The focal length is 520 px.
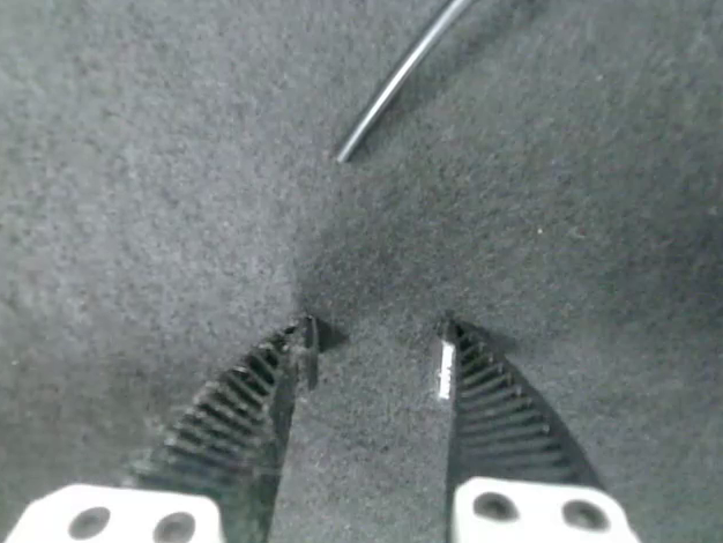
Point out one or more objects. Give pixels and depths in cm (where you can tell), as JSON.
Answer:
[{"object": "black mat", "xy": [128, 170], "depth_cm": 10.7}, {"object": "cord", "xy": [399, 82]}]

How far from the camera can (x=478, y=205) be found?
0.110 metres

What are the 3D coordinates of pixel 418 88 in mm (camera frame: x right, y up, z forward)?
(11, 35, 101)

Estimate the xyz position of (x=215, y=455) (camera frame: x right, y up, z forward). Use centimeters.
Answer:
(-2.3, -2.9, 8.2)

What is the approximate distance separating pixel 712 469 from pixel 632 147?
92 mm

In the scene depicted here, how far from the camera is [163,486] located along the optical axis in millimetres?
77

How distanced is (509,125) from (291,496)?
0.110 metres

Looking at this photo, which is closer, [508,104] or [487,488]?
[487,488]

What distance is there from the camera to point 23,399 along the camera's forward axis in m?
0.132

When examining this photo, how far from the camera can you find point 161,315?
0.399 feet

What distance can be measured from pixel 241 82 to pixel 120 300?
0.057 meters

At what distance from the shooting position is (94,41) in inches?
3.82

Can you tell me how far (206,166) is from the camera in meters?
0.107

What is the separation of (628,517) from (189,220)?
5.46 inches

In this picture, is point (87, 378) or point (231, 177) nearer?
point (231, 177)

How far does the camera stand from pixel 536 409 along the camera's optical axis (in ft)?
0.313

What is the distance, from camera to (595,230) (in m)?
0.112
